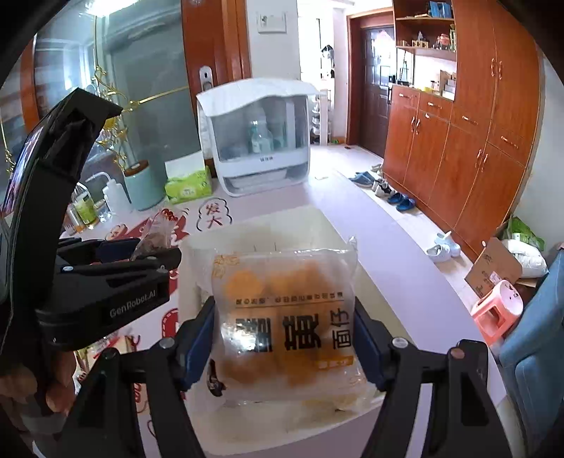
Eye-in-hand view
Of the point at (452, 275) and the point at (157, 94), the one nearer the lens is the point at (157, 94).
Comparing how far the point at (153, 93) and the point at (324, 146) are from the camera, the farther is the point at (324, 146).
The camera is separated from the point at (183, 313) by 23.6 cm.
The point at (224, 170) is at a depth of 49.1 cm.
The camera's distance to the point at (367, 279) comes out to 25.3 cm.
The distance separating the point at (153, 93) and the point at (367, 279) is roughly 72.7 cm.
